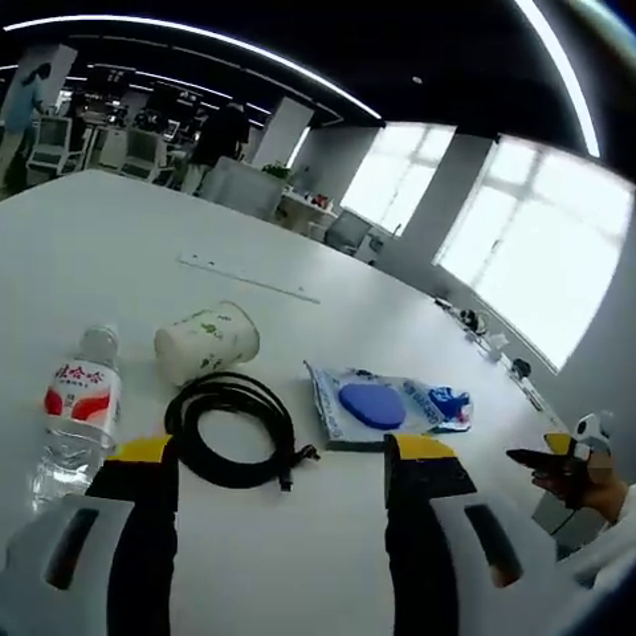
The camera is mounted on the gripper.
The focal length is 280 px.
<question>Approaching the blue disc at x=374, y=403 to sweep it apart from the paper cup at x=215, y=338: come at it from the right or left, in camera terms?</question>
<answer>left</answer>
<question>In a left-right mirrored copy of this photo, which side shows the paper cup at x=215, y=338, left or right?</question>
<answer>right</answer>
